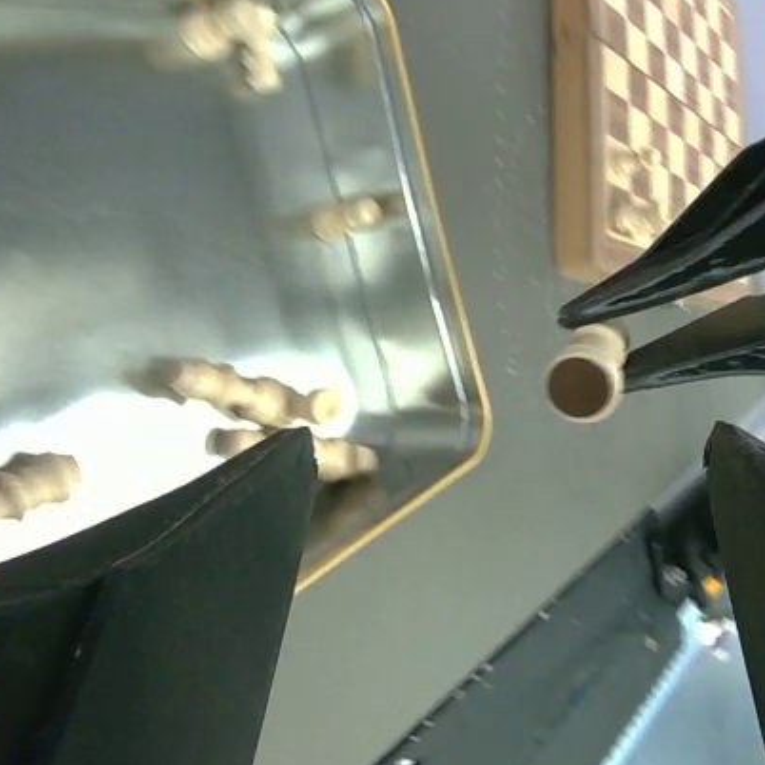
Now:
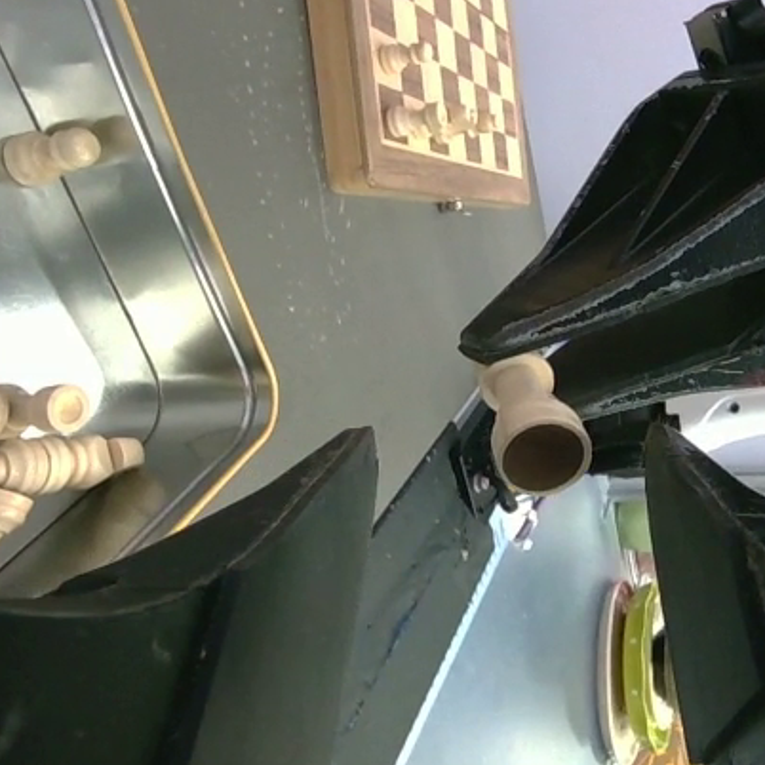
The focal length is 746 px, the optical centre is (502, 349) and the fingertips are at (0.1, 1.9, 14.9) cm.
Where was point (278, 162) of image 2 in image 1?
[515, 245]
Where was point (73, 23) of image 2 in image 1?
[374, 120]
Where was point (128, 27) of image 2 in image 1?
[413, 125]
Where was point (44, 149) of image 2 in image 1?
[340, 212]
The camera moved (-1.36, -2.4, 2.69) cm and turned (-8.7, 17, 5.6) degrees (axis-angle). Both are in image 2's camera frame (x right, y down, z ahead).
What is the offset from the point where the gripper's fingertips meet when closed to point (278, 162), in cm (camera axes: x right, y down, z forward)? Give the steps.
In image 1: (515, 245)
Lens distortion: small
With the camera's turn undone = (515, 245) rotated by (8.7, -17, -5.6) degrees = (267, 129)
Disparity in y = 129 - 162 = -33 px
Pixels from centre = 129 - 349 = -220 px
Depth = (focal length * move down - pixels from centre * move ahead) / disparity = (746 * (-2.4) - (-220) * 2.69) / (-33) = (-1790.4 - (-591.8)) / (-33) = -1198.6 / (-33) = 36.3 cm
Right of the camera = (x - centre x) * depth / focal length = (278 - 502) * 36.3 / 746 = -10.9 cm
Down from the camera = (y - centre y) * depth / focal length = (162 - 349) * 36.3 / 746 = -9.1 cm
From the fingertips = (right, down, depth) - fingertips = (-10.9, -9.1, 36.3) - (0.1, 1.9, 14.9) = (-11.0, -11.0, 21.4) cm
Is that point where the fingertips would close? no
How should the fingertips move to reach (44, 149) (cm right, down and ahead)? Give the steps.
In image 1: (340, 212)
Lens distortion: small
With the camera's turn undone = (340, 212) rotated by (8.7, -17, -5.6) degrees = (49, 96)
Disparity in y = 96 - 149 = -53 px
Pixels from centre = 96 - 349 = -253 px
Depth = (focal length * move down - pixels from centre * move ahead) / disparity = (746 * (-2.4) - (-253) * 2.69) / (-53) = (-1790.4 - (-680.57)) / (-53) = -1109.83 / (-53) = 20.9 cm
Right of the camera: about -13.0 cm
Down from the camera: about -5.7 cm
From the fingertips = (right, down, depth) - fingertips = (-13.0, -5.7, 20.9) - (0.1, 1.9, 14.9) = (-13.1, -7.6, 6.0) cm
Is that point where the fingertips would close? no
